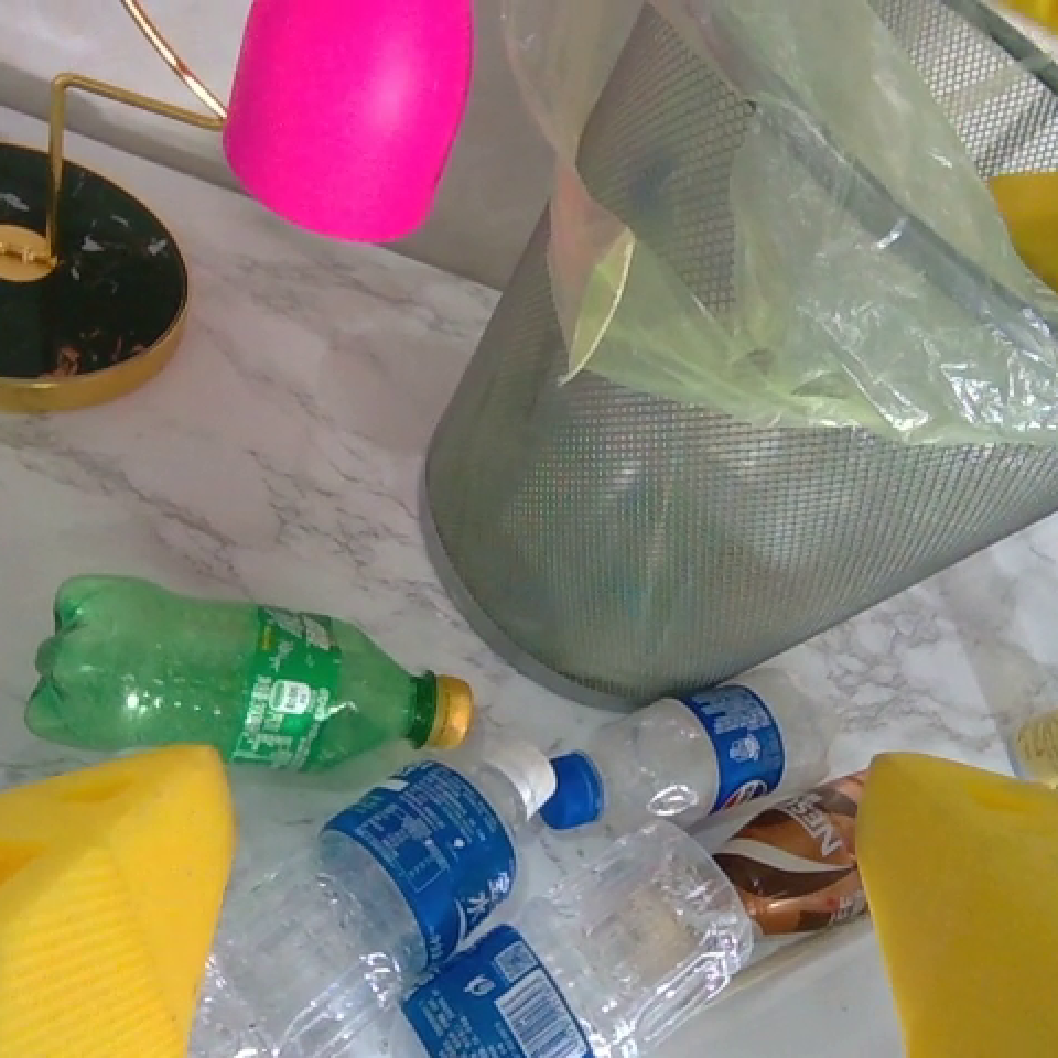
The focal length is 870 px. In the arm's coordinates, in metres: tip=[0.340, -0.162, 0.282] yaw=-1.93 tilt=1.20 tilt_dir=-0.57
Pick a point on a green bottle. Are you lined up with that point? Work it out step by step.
Green bottle: pixel (232, 684)
Where the gripper would land if lowered vertically: (174, 1028)
Gap right in the image ≈ -0.014 m, ignoring height (the point only appears right of the landing spot because of the viewpoint)
Gap up in the image ≈ 0.099 m
Image right, in the arm's axes = (cos(yaw), sin(yaw)) = (cos(-1.93), sin(-1.93)) = (-0.352, -0.936)
Image up, in the arm's axes = (-sin(yaw), cos(yaw)) = (0.936, -0.352)
Move = gap right × image right + gap up × image up = -0.014 × (-0.352, -0.936) + 0.099 × (0.936, -0.352) = (0.098, -0.022) m
Target = tip + move = (0.340, -0.162) + (0.098, -0.022) = (0.438, -0.184) m
Distance to move = √(0.098² + (-0.022)²) = 0.100 m
Lined up (within 0.02 m)? 0.100 ≥ 0.02, so no
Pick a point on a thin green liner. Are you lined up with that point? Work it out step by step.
Thin green liner: pixel (873, 289)
Where the gripper would land if lowered vertically: (174, 1028)
Gap right in the image ≈ 0.087 m
Gap up in the image ≈ 0.135 m
Image right, in the arm's axes = (cos(yaw), sin(yaw)) = (cos(-1.93), sin(-1.93)) = (-0.352, -0.936)
Image up, in the arm's axes = (-sin(yaw), cos(yaw)) = (0.936, -0.352)
Move = gap right × image right + gap up × image up = 0.087 × (-0.352, -0.936) + 0.135 × (0.936, -0.352) = (0.096, -0.129) m
Target = tip + move = (0.340, -0.162) + (0.096, -0.129) = (0.436, -0.291) m
Distance to move = √(0.096² + (-0.129)²) = 0.161 m
Lined up (within 0.02 m)? 0.161 ≥ 0.02, so no
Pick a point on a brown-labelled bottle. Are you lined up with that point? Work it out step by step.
Brown-labelled bottle: pixel (785, 847)
Where the gripper would land if lowered vertically: (174, 1028)
Gap right in the image ≈ 0.234 m
Gap up in the image ≈ 0.079 m
Image right, in the arm's axes = (cos(yaw), sin(yaw)) = (cos(-1.93), sin(-1.93)) = (-0.352, -0.936)
Image up, in the arm's axes = (-sin(yaw), cos(yaw)) = (0.936, -0.352)
Move = gap right × image right + gap up × image up = 0.234 × (-0.352, -0.936) + 0.079 × (0.936, -0.352) = (-0.008, -0.247) m
Target = tip + move = (0.340, -0.162) + (-0.008, -0.247) = (0.332, -0.409) m
Distance to move = √((-0.008)² + (-0.247)²) = 0.247 m
Lined up (within 0.02 m)? 0.247 ≥ 0.02, so no
